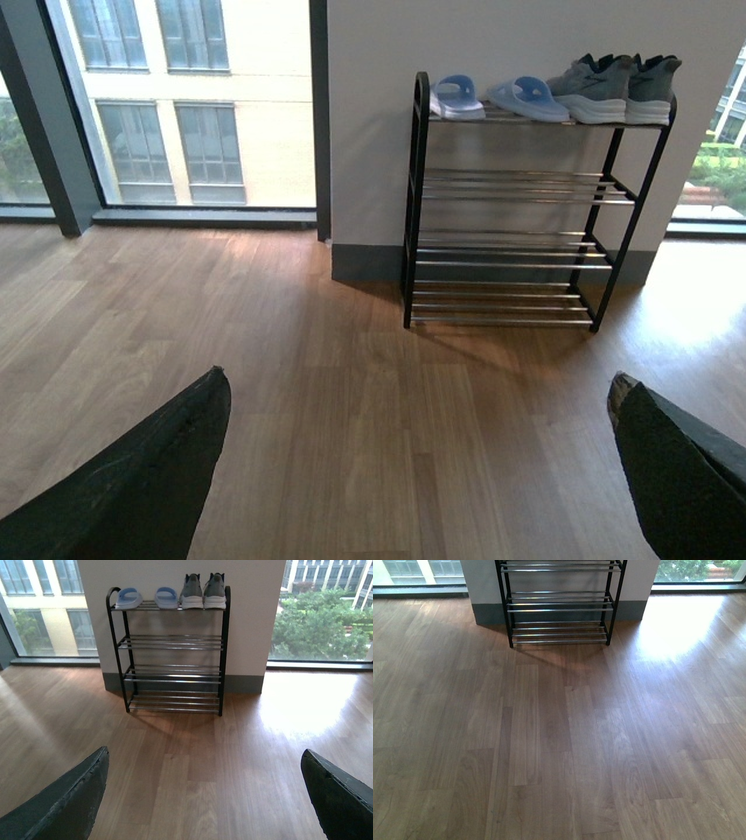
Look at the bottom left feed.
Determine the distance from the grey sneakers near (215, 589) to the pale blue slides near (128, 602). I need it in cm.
36.5
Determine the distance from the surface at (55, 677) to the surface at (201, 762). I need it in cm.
123.2
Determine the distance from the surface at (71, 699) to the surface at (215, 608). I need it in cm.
92.9
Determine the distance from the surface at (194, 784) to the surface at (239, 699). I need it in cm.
63.0
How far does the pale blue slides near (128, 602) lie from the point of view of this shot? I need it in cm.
98.2
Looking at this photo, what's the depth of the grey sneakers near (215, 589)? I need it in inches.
36.0
